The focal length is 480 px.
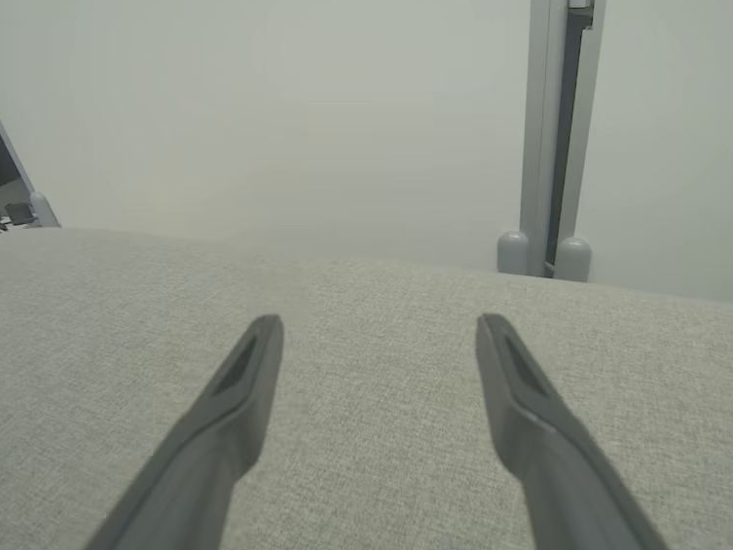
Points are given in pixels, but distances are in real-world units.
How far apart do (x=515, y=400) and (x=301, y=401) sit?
0.15 m

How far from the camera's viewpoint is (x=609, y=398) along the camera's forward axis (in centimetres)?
20.2

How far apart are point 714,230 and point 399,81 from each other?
0.39 m

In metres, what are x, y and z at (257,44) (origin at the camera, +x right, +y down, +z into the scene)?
(-0.141, -0.298, 0.627)

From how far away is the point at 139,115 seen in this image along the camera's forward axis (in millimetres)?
777

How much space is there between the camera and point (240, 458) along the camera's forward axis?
7.8 centimetres

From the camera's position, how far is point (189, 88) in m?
0.71

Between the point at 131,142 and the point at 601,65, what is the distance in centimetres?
71.6

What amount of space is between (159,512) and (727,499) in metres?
0.18

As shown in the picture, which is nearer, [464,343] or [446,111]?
[464,343]

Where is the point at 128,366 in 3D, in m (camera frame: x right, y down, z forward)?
(-0.127, 0.049, 0.254)

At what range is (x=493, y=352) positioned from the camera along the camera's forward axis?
3.69 inches

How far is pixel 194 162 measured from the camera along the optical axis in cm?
77.9

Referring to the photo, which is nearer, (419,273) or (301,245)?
(419,273)

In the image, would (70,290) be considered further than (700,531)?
Yes

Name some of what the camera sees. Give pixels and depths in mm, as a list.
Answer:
- metal post [556, 90]: 518 mm

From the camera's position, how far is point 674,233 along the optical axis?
53.2 centimetres

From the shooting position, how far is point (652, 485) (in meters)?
0.16
